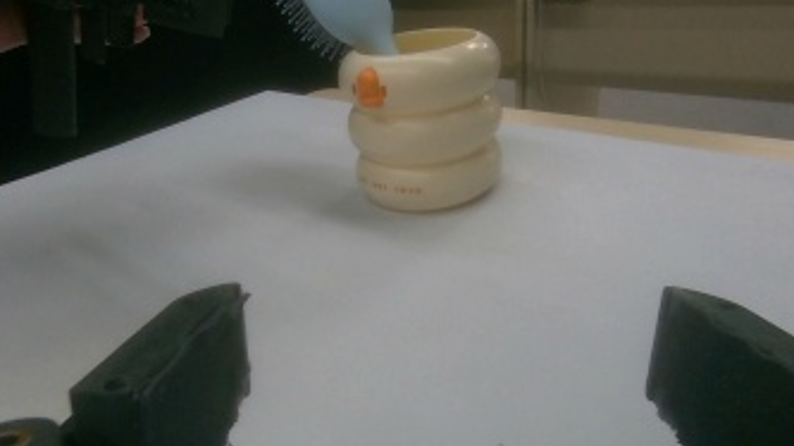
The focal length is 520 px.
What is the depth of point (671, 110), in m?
1.536
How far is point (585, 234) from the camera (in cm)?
30.0
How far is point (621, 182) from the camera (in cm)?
34.7
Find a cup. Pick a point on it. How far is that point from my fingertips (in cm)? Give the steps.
Where the fingertips would meet: at (440, 316), depth ≈ 11.2 cm
Cup: at (427, 110), depth ≈ 30.4 cm
Ahead = object depth − fingertip depth = 30.4 − 11.2 = 19.2 cm
Right of the fingertips ≈ 0.8 cm
Down from the fingertips ≈ -10.7 cm
Straight-line distance = √(ahead² + right² + down²) = √(19.2² + 0.8² + (-10.7)²) = 22.0 cm
